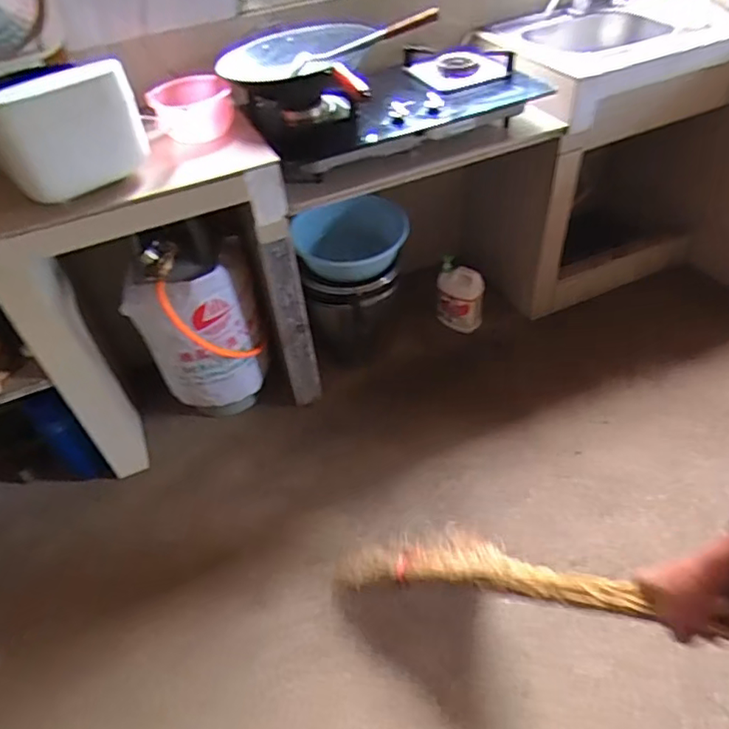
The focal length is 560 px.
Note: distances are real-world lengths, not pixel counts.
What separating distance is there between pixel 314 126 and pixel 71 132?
1.995 ft

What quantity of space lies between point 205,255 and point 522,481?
1073 millimetres

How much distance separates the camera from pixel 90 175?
3.726 feet

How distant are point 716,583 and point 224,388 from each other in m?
1.387

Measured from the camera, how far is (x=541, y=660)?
1.230 meters

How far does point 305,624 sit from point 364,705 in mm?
224

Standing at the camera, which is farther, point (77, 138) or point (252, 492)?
point (252, 492)

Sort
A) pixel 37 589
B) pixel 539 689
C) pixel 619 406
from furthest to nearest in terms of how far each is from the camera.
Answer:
1. pixel 619 406
2. pixel 37 589
3. pixel 539 689

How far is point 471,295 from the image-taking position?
1.978 m

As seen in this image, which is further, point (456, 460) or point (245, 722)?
point (456, 460)

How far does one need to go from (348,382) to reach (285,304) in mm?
406

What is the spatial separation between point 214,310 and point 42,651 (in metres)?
0.932

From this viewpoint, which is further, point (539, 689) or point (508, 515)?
point (508, 515)

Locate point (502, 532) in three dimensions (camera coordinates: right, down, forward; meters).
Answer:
(0.363, 0.441, 1.481)

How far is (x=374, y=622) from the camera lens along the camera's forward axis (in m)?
1.333

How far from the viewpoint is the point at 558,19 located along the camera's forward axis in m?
1.866

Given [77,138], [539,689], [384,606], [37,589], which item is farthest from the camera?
[37,589]

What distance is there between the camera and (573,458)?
1.659 m

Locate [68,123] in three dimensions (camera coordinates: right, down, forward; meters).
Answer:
(-0.547, -0.445, 1.041)

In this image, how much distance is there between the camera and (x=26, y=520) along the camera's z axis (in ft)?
5.321

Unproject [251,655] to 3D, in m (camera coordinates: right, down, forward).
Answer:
(-0.263, 0.677, 1.311)

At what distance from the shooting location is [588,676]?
1202mm

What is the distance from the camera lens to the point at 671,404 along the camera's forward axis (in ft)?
5.982
